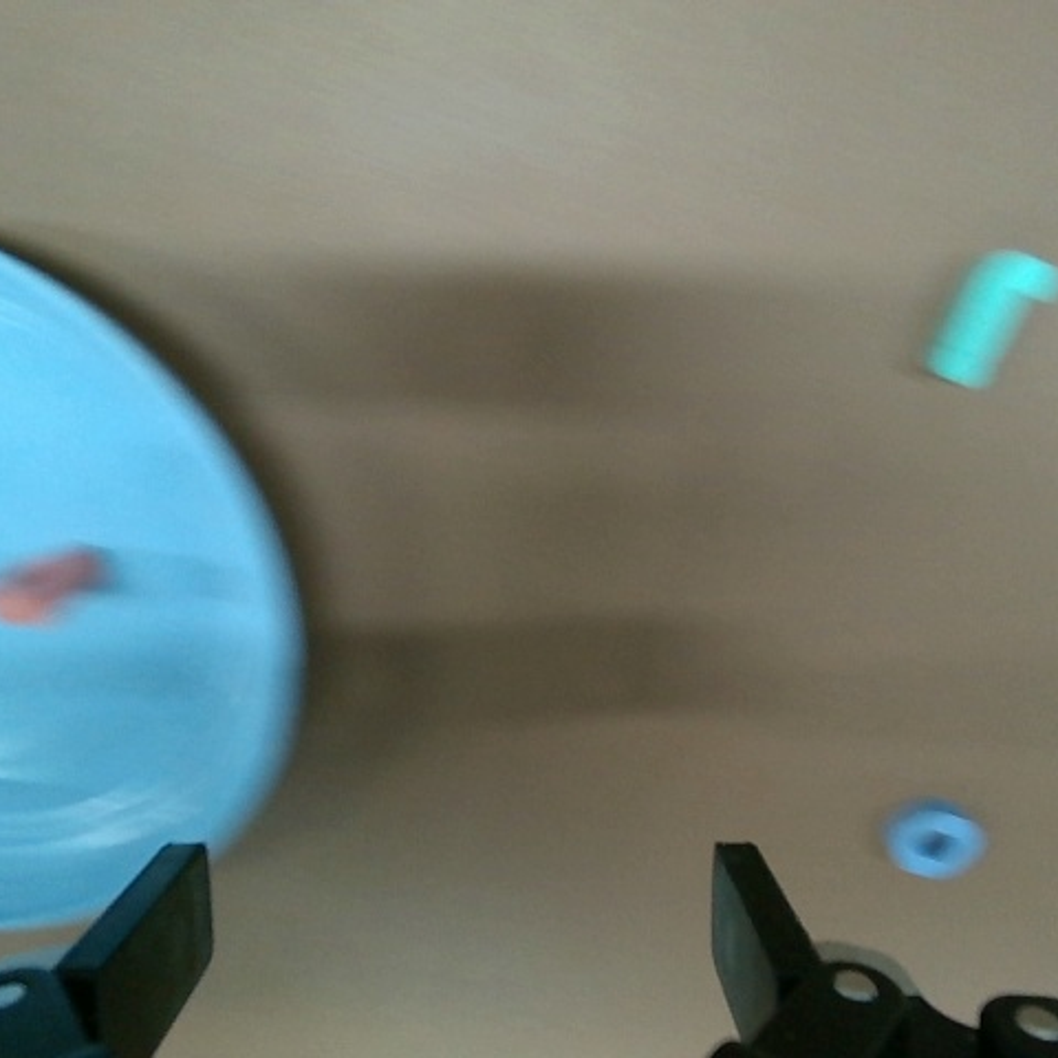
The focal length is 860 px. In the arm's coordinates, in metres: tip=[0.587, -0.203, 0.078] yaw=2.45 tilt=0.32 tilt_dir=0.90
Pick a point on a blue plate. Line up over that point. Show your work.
Blue plate: at (5, 765)
Going straight down, the gripper lands at: (478, 636)
Error right in the picture ≈ -0.140 m
Error up in the picture ≈ -0.036 m
Picture right, in the arm's axes = (cos(yaw), sin(yaw)) = (cos(2.45), sin(2.45)) = (-0.770, 0.638)
Picture up, in the arm's axes = (-sin(yaw), cos(yaw)) = (-0.638, -0.770)
Move = error right × picture right + error up × picture up = -0.140 × (-0.770, 0.638) + (-0.036) × (-0.638, -0.770) = (0.131, -0.062) m
New position = tip + move = (0.587, -0.203) + (0.131, -0.062) = (0.718, -0.265) m
Length of the move = √(0.131² + (-0.062)²) = 0.145 m
Lined up before moving (within 0.02 m)? 0.145 ≥ 0.02, so no
